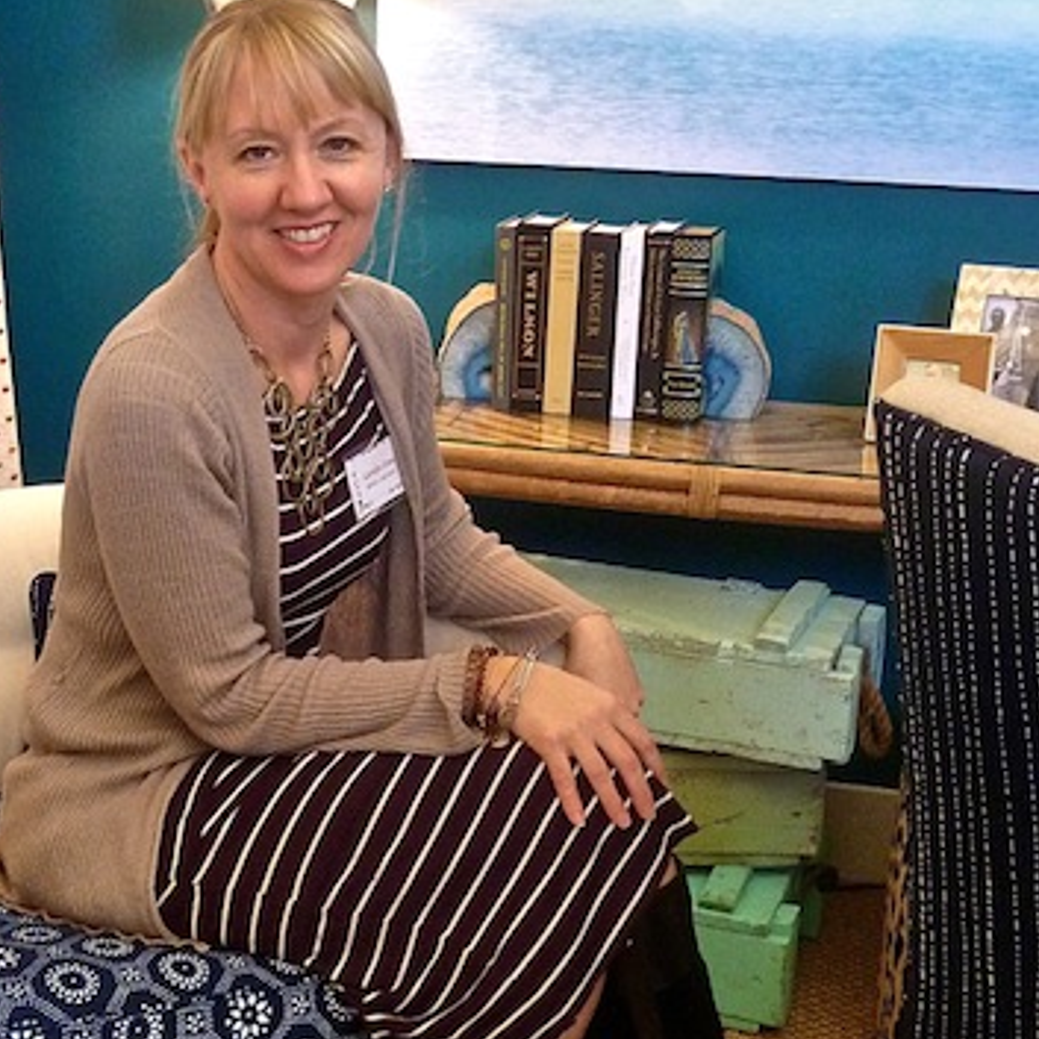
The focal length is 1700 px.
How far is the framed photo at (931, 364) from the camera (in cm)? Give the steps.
Edges: (869, 382), (991, 382)
Real size: about 15.3 cm
Size in the image = 991 - 869 = 122 px
Depth = focal length * real size / size in the image = 1700 * 15.3 / 122 = 213.2 cm
